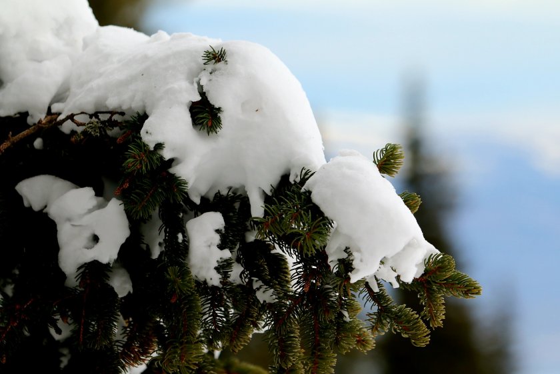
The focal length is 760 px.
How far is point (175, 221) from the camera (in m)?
1.008
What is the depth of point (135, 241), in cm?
103.6
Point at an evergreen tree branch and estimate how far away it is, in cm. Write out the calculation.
Position in the image: (389, 159)
Edges: (381, 173), (397, 144)
Apparent span = √((397 − 381)² + (173 − 144)²) = 33 px
Physical span ≈ 4.7 cm
Depth = focal length × physical span / apparent span = 760 × 4.7 / 33 = 108.2 cm
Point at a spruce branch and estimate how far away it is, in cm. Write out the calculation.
Position in the image: (395, 317)
Edges: (363, 291), (427, 343)
Apparent span = √((427 − 363)² + (343 − 291)²) = 82 px
Physical span ≈ 10.6 cm
Depth = focal length × physical span / apparent span = 760 × 10.6 / 82 = 98.2 cm
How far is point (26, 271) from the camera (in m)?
1.031
